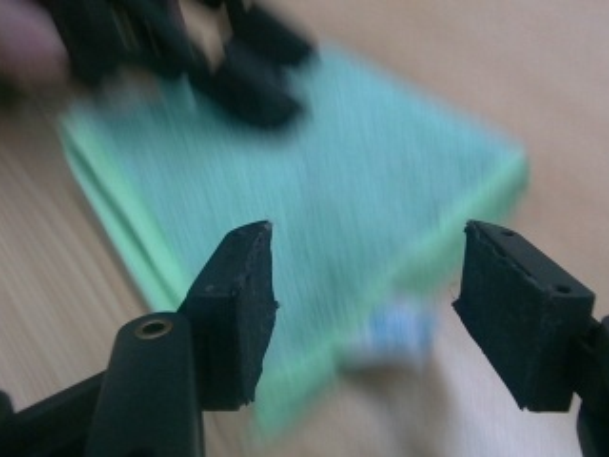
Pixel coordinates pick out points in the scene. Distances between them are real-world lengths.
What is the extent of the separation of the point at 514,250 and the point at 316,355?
0.211 ft

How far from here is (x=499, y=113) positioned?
181 mm

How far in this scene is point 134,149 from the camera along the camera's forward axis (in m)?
0.169

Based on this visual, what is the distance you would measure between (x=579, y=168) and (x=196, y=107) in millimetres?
159

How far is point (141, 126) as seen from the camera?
175mm

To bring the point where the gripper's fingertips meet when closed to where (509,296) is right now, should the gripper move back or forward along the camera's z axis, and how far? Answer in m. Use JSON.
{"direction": "back", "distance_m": 0.036}

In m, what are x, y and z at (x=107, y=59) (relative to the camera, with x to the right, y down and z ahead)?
(-0.058, -0.050, 0.126)

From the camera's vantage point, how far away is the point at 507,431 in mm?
112

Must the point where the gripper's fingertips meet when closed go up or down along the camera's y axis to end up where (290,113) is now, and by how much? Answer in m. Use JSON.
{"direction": "up", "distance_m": 0.052}

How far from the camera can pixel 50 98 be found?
0.210 m

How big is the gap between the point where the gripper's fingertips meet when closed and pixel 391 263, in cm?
2.2

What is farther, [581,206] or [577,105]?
[577,105]

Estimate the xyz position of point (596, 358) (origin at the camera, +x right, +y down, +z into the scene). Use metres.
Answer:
(0.045, 0.020, 0.061)

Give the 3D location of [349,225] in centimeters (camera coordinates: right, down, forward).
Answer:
(1.6, -0.1, 14.1)

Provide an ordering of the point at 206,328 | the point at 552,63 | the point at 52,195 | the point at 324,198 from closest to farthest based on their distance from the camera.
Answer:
the point at 206,328 → the point at 324,198 → the point at 52,195 → the point at 552,63

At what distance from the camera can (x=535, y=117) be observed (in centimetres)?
17.7

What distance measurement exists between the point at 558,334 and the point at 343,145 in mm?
109

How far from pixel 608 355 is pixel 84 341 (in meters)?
0.142

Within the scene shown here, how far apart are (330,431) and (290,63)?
0.151 m

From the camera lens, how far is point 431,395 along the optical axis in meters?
0.119

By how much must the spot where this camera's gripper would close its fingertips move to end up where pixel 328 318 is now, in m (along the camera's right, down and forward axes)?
(-0.009, 0.021, 0.014)

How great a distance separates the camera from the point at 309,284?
13.2 centimetres

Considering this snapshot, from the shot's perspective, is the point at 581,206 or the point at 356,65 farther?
the point at 356,65

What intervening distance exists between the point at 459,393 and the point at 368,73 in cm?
13.2

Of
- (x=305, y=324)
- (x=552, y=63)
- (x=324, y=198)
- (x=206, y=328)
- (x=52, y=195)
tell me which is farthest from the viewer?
(x=552, y=63)

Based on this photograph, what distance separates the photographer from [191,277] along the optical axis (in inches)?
4.95
